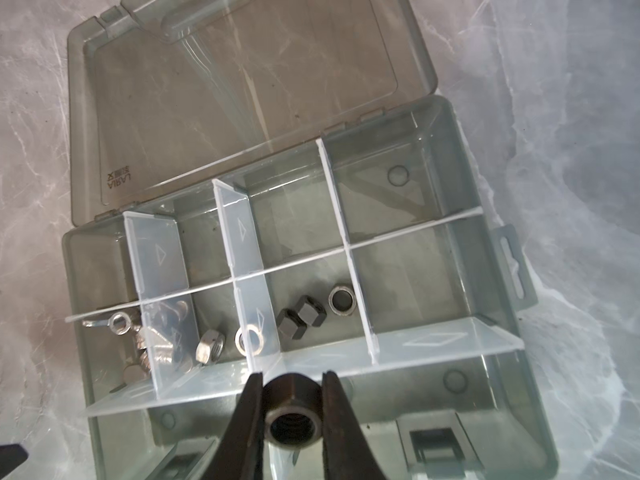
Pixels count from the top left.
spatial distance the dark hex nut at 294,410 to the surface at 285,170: 16.8 cm
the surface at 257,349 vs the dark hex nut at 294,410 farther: the surface at 257,349
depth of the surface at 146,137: 24.3 cm
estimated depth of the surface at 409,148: 20.4 cm
